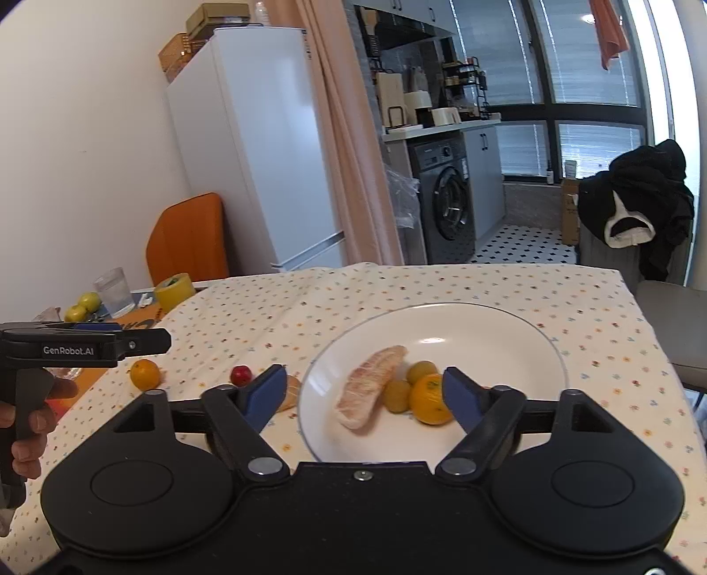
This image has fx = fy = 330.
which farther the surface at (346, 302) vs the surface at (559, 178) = surface at (559, 178)
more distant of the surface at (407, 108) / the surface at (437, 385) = surface at (407, 108)
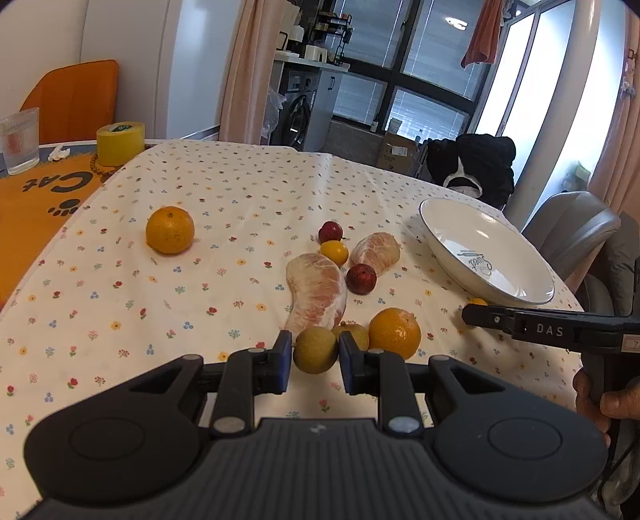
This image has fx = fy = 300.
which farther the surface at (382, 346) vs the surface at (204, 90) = surface at (204, 90)
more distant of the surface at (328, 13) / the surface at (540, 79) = surface at (328, 13)
